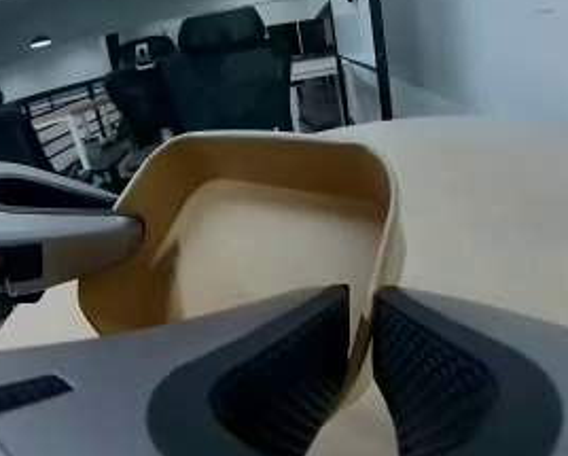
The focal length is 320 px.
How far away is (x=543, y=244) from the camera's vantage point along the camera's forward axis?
0.262 m

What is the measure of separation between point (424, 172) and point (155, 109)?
5.181 ft

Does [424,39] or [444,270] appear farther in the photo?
[424,39]

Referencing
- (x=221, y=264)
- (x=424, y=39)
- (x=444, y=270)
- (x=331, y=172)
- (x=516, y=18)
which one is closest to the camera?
(x=331, y=172)

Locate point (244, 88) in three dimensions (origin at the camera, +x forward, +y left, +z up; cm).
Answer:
(118.4, 17.2, 52.9)

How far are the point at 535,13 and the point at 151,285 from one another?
879mm

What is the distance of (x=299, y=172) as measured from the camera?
16.8cm

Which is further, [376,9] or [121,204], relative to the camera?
[376,9]

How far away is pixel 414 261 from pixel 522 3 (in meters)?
0.745

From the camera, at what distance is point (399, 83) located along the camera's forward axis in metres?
1.713

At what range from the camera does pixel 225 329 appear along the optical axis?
100 mm

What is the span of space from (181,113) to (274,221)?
4.043 ft

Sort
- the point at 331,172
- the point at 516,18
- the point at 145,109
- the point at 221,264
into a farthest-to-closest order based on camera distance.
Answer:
the point at 145,109 → the point at 516,18 → the point at 221,264 → the point at 331,172

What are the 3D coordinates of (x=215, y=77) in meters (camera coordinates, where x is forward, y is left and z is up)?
(1.181, 0.294, 0.567)

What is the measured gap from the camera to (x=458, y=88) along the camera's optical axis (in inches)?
39.25

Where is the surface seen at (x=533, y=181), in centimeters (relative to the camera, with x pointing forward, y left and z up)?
(35.0, -33.3, 4.3)

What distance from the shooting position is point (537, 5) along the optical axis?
0.458 m

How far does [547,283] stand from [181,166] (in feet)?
0.987

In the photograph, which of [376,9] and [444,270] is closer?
[444,270]

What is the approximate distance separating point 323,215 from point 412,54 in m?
1.601

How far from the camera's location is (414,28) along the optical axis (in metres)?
1.238

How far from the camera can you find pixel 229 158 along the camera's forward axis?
0.596ft

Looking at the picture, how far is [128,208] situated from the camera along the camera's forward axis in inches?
7.90
